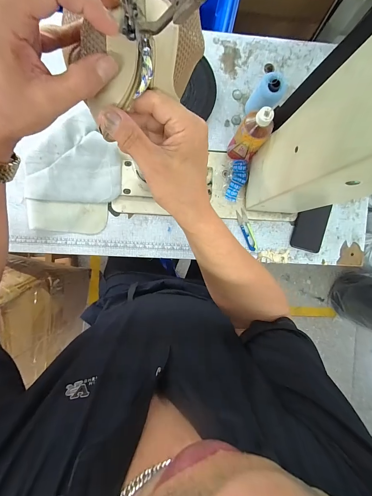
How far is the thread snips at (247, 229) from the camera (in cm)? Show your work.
Opposite edges: (239, 211), (255, 251)
Actual span ≈ 11.8 cm
Apparent span = √((255 - 239)² + (251 - 211)²) = 43 px
Focal length ≈ 240 px
Depth = focal length × actual span / apparent span = 240 × 11.8 / 43 = 65.9 cm
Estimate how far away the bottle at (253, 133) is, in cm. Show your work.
Opposite edges: (268, 106), (236, 160)
Actual span ≈ 14.3 cm
Apparent span = √((268 - 236)² + (160 - 106)²) = 63 px
Depth = focal length × actual span / apparent span = 240 × 14.3 / 63 = 54.5 cm
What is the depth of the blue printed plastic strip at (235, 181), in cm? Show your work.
Opposite edges: (241, 160), (232, 202)
Actual span ≈ 11.4 cm
Apparent span = √((241 - 232)² + (202 - 160)²) = 43 px
Depth = focal length × actual span / apparent span = 240 × 11.4 / 43 = 63.6 cm
